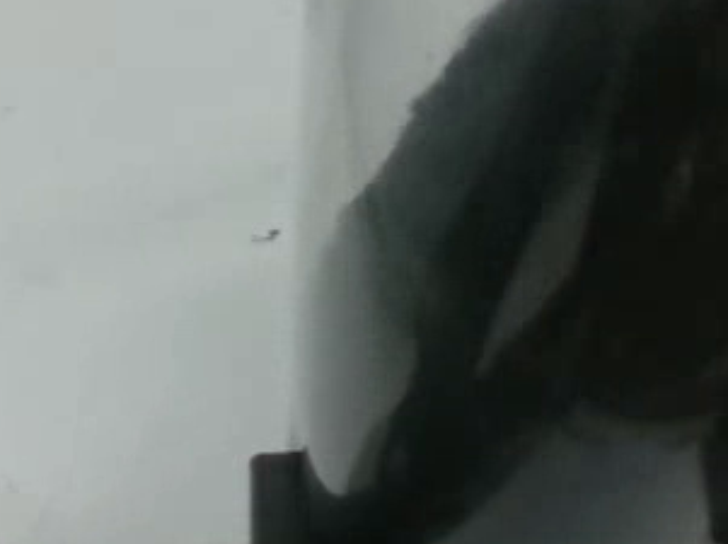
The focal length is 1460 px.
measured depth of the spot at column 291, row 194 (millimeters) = 398
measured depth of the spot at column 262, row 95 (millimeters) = 420
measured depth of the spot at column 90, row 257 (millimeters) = 408
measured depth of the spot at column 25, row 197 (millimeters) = 427
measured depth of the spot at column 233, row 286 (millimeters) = 389
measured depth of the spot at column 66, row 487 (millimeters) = 371
